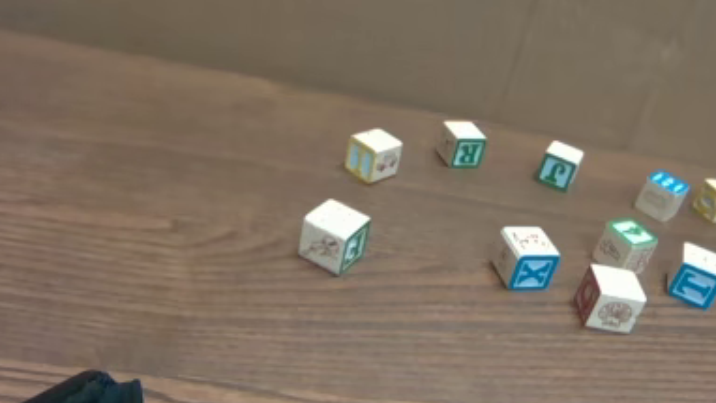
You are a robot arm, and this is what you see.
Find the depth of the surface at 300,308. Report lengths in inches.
13.6 inches
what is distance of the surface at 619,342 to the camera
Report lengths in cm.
36.5 centimeters
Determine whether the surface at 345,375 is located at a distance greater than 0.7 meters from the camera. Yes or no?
No
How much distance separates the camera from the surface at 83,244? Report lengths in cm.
36.1 centimeters
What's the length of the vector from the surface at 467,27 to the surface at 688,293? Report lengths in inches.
12.5 inches
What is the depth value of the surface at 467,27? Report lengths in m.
0.583 meters
